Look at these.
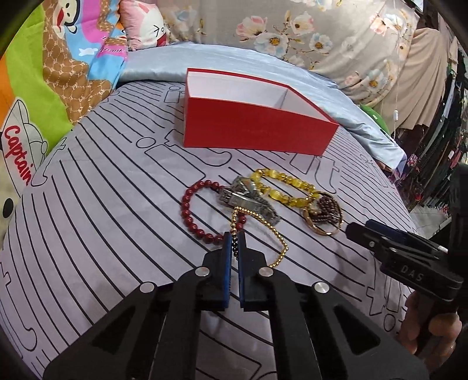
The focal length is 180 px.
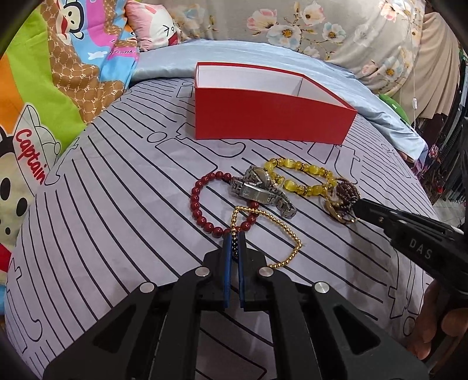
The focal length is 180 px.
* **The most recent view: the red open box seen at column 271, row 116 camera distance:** 196mm
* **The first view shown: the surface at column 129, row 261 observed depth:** 111mm
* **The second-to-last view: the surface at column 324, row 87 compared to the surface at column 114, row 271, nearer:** the surface at column 114, row 271
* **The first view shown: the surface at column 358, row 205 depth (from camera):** 221mm
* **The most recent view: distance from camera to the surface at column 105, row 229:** 121mm
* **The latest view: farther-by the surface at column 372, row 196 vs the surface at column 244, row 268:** 104mm
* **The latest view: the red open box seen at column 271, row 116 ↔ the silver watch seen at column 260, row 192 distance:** 102mm
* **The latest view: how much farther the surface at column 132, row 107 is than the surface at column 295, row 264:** 132mm
